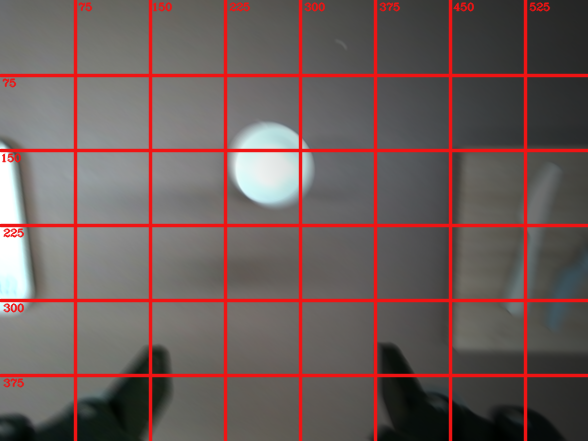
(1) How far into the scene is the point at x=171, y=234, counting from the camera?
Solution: approx. 0.439 meters
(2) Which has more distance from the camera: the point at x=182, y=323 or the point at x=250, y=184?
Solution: the point at x=182, y=323
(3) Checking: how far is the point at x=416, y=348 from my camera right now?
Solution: approx. 0.435 meters
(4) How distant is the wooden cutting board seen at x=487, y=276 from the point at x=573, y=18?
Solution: approx. 0.296 meters
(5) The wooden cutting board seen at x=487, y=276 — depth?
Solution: approx. 0.407 meters
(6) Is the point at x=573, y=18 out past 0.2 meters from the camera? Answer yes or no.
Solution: yes
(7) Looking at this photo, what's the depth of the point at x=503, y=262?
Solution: approx. 0.404 meters
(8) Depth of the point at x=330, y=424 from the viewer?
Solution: approx. 0.453 meters
